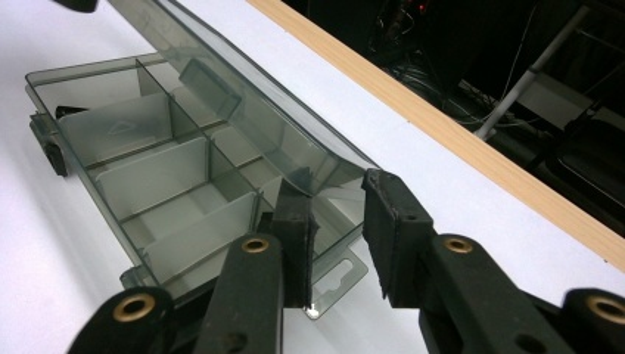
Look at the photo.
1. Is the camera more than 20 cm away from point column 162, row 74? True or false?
True.
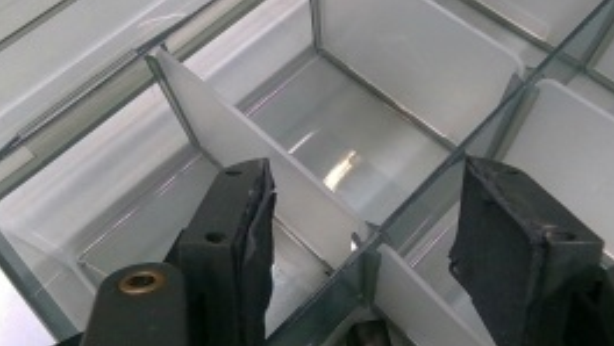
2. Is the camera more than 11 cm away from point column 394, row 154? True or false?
True.
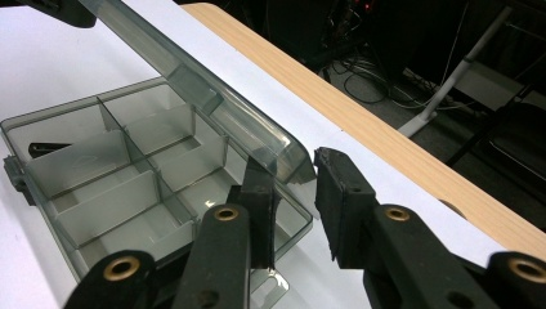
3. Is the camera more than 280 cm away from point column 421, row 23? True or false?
False.
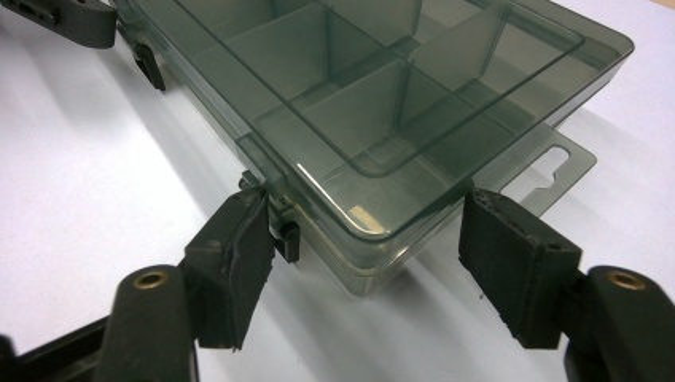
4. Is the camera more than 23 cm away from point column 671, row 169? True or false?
False.
